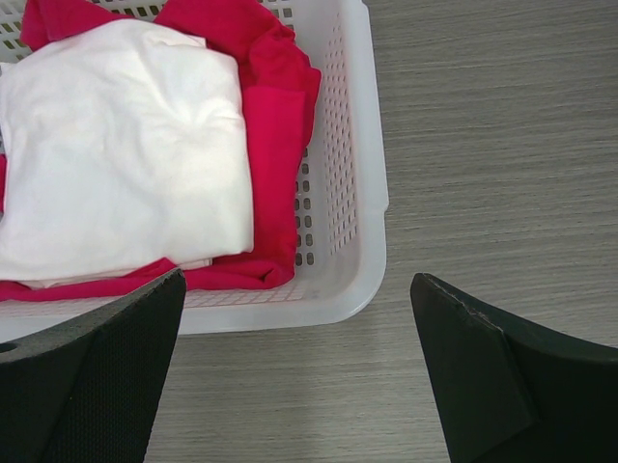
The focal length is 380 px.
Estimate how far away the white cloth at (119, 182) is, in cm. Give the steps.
Physical span ≈ 18.5 cm
Opposite edges: (104, 26), (129, 271)
Apparent span = √((129 - 104)² + (271 - 26)²) = 246 px
Depth = focal length · physical span / apparent span = 380 · 18.5 / 246 = 28.6 cm
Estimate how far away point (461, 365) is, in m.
0.106
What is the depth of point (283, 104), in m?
0.292
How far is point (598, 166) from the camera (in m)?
0.316
